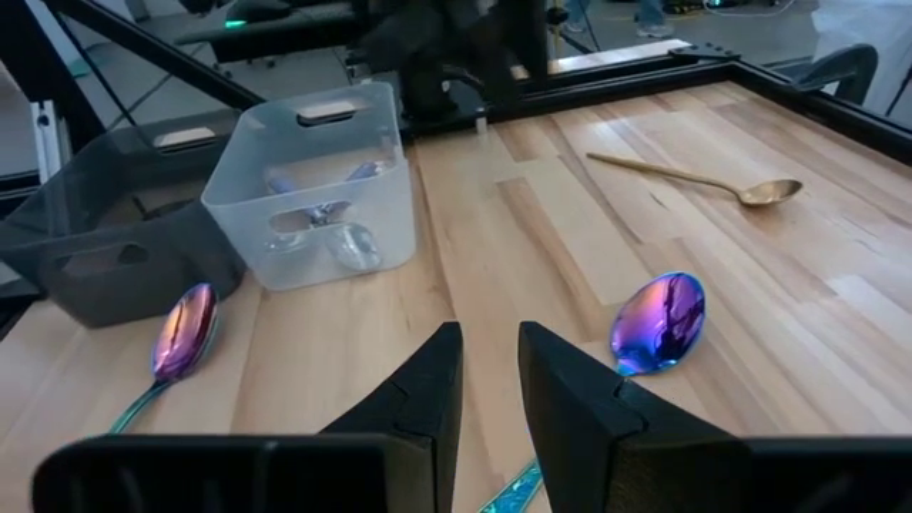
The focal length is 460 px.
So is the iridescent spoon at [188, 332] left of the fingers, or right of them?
From what I can see, left.
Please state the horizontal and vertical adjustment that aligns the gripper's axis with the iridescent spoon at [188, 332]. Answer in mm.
Shift 182 millimetres left and 93 millimetres down.
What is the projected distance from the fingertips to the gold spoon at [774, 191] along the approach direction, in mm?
It's 256 millimetres.
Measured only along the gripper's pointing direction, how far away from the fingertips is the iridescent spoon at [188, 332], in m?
Approx. 0.164 metres.
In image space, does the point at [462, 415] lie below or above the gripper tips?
In the image, the point at [462, 415] is below the gripper tips.
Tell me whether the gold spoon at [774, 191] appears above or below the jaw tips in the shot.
In the shot, the gold spoon at [774, 191] is above the jaw tips.
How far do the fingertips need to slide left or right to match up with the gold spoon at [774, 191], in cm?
Should be 23.8 centimetres right.
